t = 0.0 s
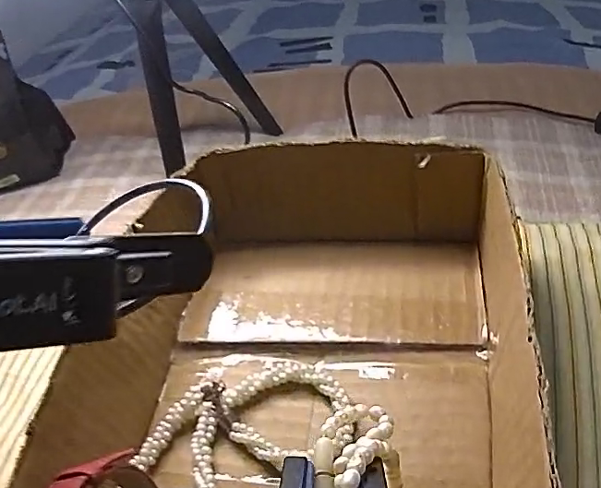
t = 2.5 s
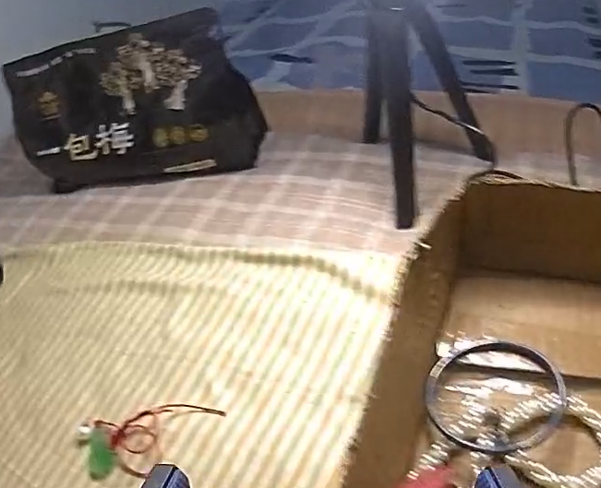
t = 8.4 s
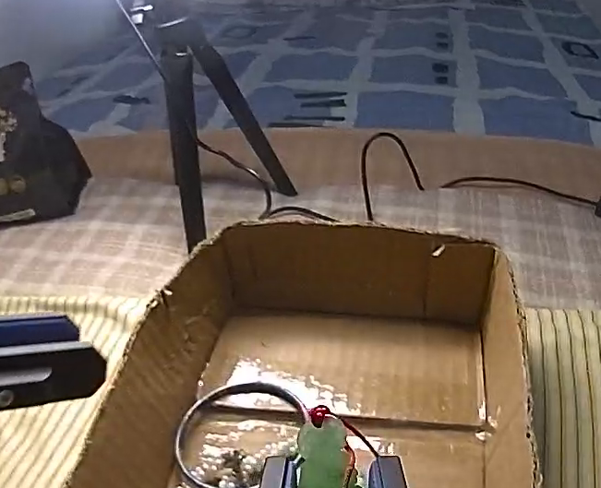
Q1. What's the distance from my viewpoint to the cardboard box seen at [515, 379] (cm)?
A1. approx. 23.2 cm

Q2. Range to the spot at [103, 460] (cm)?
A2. approx. 22.0 cm

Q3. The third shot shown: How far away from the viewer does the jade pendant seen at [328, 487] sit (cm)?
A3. approx. 11.7 cm

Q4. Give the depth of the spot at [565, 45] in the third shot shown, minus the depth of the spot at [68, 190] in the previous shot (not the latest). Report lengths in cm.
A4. 30.4 cm

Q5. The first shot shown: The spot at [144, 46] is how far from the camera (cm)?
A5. approx. 37.0 cm

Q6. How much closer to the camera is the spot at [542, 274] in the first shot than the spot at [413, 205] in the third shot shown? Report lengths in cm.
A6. 16.3 cm

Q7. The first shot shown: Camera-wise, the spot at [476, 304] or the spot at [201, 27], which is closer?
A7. the spot at [476, 304]

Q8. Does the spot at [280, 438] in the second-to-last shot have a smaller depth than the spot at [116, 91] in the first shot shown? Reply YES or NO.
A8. YES

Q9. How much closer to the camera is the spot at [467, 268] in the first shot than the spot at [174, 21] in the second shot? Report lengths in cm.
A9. 14.7 cm

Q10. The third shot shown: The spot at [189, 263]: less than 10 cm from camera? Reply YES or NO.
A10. NO

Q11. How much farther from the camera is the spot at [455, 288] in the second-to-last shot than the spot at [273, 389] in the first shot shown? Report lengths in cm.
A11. 7.5 cm

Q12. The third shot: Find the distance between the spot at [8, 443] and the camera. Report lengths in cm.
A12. approx. 29.1 cm

